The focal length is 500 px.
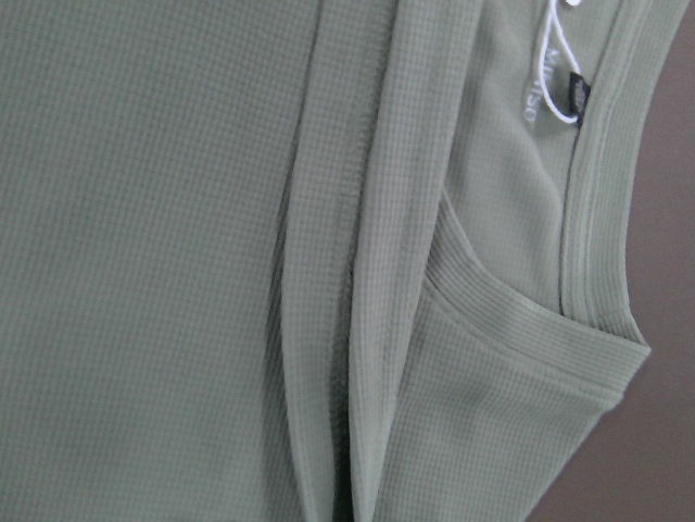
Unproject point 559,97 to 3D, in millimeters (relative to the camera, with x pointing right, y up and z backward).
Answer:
(74, 56, -175)

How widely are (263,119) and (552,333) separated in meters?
0.125

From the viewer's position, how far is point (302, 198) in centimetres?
16.0

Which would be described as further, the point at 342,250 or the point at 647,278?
the point at 647,278

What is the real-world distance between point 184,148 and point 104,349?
0.066 meters

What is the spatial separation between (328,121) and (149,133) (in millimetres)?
54

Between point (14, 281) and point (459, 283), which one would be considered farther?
point (459, 283)

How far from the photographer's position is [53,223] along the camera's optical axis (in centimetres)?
14.7

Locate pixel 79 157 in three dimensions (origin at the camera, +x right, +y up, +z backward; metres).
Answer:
(-0.078, 0.030, -0.146)

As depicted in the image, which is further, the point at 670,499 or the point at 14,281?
the point at 670,499

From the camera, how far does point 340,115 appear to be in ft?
0.528

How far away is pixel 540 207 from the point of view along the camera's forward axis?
17.7 centimetres

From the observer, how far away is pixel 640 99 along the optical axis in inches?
7.16

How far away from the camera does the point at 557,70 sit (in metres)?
0.174

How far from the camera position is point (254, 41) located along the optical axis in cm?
15.3

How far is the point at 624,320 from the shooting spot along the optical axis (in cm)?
18.8

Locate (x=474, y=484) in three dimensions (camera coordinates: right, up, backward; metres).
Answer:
(0.045, -0.081, -0.181)

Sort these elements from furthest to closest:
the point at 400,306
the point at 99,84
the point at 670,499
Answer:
the point at 670,499
the point at 400,306
the point at 99,84

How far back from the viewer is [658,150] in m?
0.186

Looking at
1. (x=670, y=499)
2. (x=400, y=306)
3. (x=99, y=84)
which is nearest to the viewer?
(x=99, y=84)

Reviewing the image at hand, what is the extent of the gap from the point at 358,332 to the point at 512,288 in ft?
0.188

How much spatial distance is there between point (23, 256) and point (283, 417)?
0.304 ft

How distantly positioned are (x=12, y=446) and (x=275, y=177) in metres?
0.113
